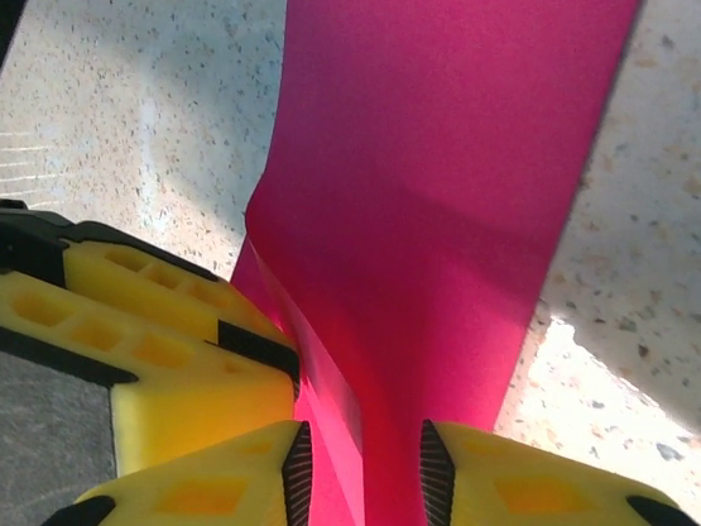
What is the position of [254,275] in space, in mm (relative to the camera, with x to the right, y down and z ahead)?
(-36, 4, 185)

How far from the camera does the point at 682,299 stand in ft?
0.290

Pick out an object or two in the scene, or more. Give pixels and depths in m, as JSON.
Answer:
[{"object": "paper", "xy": [446, 205], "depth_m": 0.119}]

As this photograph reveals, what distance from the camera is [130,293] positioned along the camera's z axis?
11.7cm

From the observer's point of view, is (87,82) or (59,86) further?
(59,86)

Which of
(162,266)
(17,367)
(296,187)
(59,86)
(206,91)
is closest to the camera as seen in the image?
(17,367)

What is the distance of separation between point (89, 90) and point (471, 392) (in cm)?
25.3

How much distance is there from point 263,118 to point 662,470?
5.67 inches

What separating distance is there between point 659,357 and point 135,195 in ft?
0.778

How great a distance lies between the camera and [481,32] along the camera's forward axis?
0.103 metres

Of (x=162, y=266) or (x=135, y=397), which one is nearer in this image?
(x=135, y=397)

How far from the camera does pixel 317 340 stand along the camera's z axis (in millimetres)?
147

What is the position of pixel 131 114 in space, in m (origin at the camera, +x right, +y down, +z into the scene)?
(-0.103, -0.070, 0.233)

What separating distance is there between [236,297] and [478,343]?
0.065m

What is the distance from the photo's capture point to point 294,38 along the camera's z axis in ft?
0.472

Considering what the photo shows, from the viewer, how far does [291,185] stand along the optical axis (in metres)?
0.160

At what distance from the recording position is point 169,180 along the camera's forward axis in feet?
0.724

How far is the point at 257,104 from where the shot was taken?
0.164m
